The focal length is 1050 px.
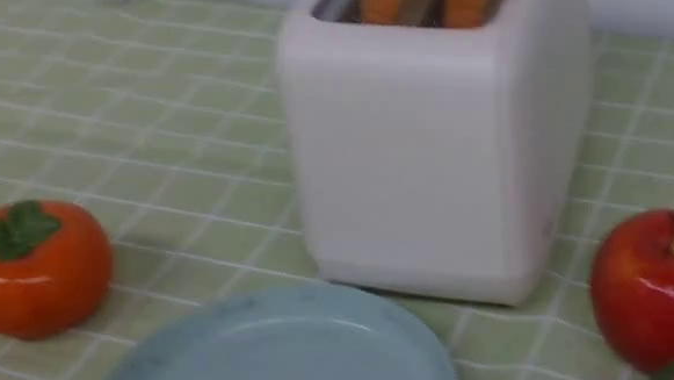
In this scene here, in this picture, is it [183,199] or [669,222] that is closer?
[669,222]

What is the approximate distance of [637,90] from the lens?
2.478 ft

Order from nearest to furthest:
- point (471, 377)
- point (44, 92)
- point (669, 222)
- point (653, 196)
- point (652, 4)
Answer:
point (669, 222) → point (471, 377) → point (653, 196) → point (652, 4) → point (44, 92)

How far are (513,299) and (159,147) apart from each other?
0.339 metres

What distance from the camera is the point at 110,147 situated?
0.807 metres

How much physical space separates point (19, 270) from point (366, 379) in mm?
200

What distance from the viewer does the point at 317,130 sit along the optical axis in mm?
529

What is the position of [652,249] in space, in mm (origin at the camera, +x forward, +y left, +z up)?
(487, -150, -28)

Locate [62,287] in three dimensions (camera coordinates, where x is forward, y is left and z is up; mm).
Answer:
(597, 149, -54)

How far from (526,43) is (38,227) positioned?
299 mm

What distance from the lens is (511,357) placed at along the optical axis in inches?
21.57

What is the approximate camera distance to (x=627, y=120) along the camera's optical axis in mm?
724

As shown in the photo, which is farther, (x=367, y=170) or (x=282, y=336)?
(x=282, y=336)

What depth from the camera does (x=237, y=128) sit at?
79.9cm

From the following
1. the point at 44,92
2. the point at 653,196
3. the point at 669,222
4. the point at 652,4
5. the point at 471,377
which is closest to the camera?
the point at 669,222

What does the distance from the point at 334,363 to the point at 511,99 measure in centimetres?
17.6

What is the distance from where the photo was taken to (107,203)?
74.4cm

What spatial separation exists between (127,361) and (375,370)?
0.132 m

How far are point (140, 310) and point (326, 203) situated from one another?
0.152 metres

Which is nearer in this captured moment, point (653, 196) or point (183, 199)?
point (653, 196)

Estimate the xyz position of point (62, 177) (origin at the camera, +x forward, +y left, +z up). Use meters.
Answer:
(0.783, 0.194, 0.008)

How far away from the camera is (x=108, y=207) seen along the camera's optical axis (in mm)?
738

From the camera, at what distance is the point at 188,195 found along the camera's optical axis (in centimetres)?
73.5
